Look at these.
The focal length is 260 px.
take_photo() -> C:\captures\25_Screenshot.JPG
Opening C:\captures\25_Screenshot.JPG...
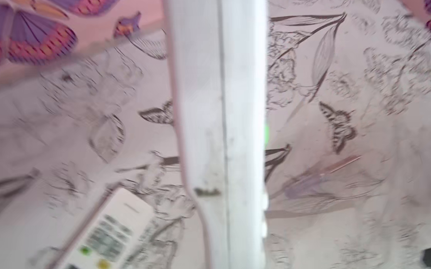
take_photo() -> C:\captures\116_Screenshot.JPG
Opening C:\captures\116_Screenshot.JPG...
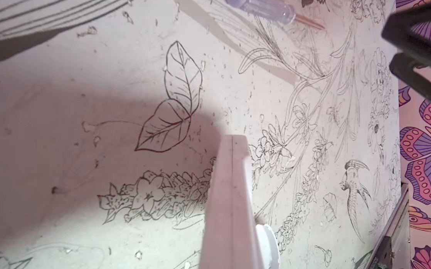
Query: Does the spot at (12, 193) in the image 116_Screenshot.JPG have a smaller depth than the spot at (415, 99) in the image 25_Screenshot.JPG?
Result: Yes
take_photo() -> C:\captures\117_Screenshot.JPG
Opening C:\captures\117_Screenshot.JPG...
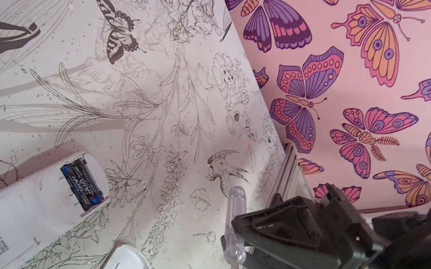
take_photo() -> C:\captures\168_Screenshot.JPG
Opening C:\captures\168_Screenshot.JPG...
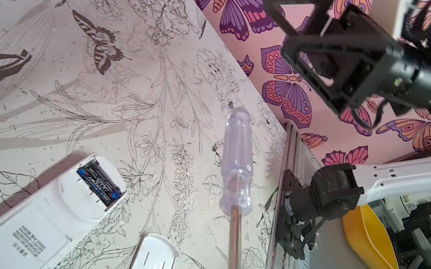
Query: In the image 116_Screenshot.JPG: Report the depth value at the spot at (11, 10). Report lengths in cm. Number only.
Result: 11.0
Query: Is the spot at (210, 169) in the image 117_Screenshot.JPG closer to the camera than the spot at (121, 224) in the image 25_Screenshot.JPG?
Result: No
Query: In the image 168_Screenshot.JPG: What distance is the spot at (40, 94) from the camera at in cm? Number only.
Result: 28.6
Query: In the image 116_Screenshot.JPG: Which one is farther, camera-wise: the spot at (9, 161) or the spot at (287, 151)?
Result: spot at (287, 151)
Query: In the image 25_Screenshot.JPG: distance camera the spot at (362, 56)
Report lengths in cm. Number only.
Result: 49.7
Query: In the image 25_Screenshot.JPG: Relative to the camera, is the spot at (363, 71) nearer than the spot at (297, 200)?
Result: No
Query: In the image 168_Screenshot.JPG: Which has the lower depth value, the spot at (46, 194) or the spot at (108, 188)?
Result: spot at (46, 194)
